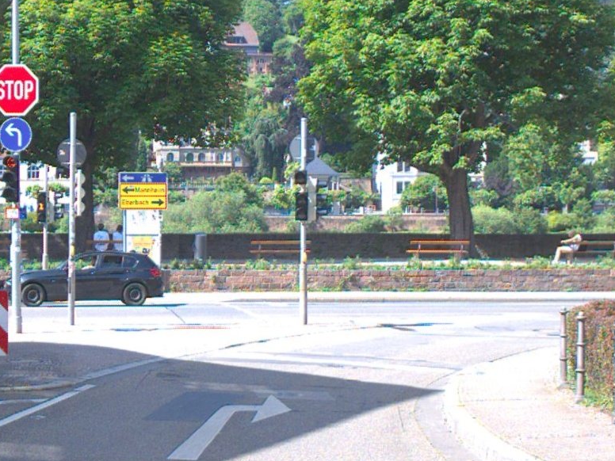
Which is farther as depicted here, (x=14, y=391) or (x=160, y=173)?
(x=160, y=173)

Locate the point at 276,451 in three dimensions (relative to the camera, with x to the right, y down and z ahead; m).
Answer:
(-0.27, 1.79, 10.89)

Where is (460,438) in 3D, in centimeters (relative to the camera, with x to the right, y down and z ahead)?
(140, 183, 1208)

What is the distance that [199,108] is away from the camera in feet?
138

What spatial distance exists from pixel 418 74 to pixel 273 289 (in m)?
11.5

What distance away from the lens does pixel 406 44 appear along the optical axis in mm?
46590

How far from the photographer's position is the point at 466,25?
146ft

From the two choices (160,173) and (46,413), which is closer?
(46,413)

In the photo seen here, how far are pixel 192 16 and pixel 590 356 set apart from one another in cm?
3095

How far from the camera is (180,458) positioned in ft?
34.0

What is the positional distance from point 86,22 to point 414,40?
47.0 ft

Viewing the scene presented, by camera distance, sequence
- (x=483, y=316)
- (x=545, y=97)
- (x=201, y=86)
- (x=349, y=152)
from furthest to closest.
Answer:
(x=349, y=152) > (x=545, y=97) > (x=201, y=86) > (x=483, y=316)

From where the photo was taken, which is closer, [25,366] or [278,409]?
[278,409]

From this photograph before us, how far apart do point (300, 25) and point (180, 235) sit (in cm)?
948

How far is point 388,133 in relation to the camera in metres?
46.3

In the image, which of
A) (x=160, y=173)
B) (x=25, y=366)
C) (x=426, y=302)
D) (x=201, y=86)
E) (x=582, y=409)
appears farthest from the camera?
(x=201, y=86)

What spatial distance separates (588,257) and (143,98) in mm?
20377

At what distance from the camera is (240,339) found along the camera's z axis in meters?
22.4

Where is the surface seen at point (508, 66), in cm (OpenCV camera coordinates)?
(723, -567, 4816)

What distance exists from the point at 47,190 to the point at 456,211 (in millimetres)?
17848

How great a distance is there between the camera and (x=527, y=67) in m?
51.8

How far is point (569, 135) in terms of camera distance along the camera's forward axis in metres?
47.1

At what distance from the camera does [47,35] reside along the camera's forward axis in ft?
130
